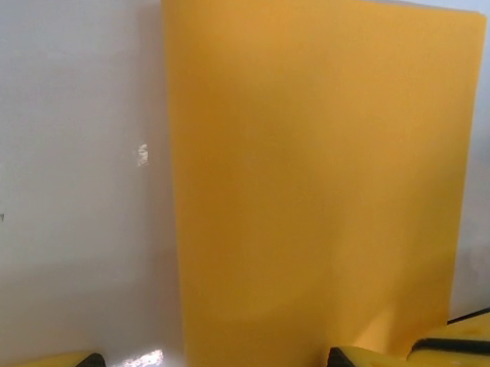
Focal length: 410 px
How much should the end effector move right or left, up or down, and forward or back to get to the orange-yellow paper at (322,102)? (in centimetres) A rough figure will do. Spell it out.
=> right: two centimetres, up: six centimetres and forward: two centimetres
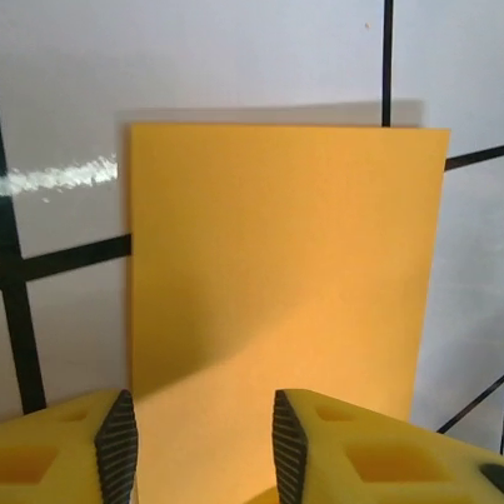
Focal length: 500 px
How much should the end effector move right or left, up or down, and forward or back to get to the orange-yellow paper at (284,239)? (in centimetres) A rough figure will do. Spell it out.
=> right: two centimetres, up: two centimetres and forward: three centimetres
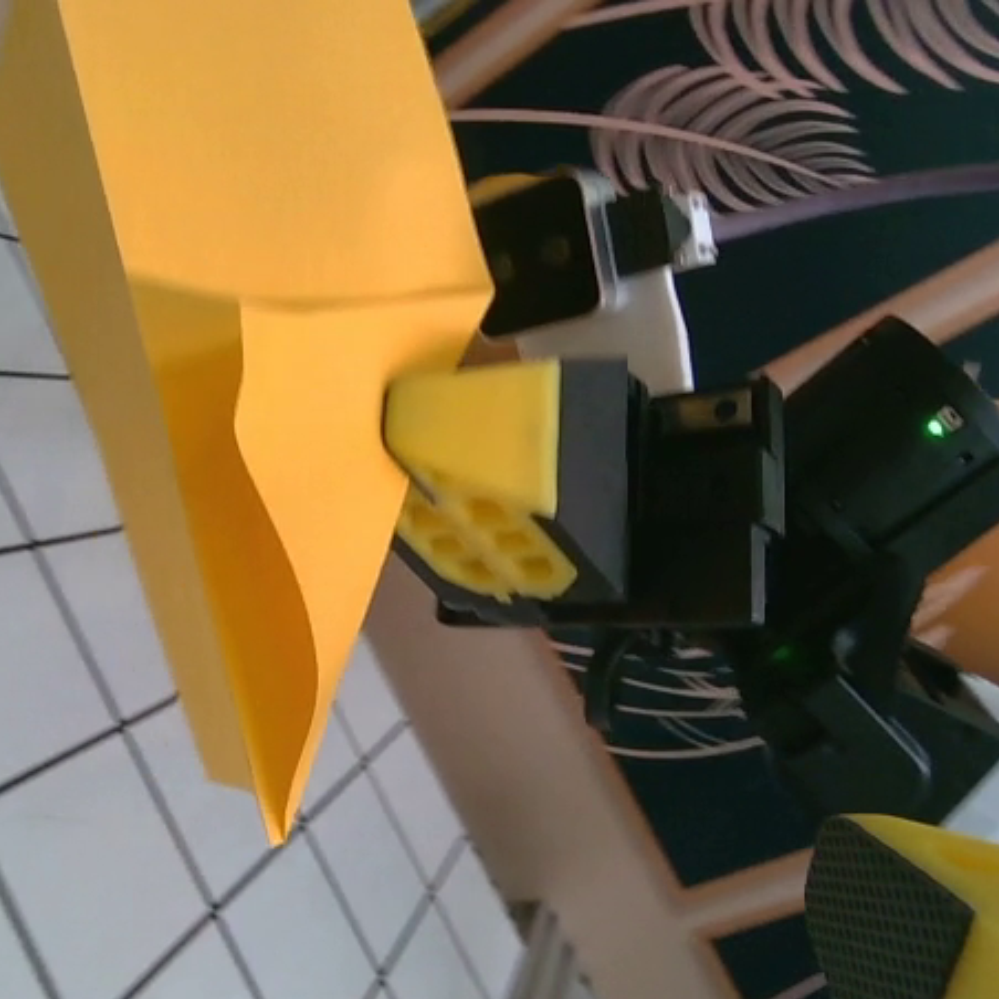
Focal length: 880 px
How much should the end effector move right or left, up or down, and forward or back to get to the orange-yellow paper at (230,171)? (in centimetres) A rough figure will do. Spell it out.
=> left: three centimetres, up: six centimetres and forward: eleven centimetres
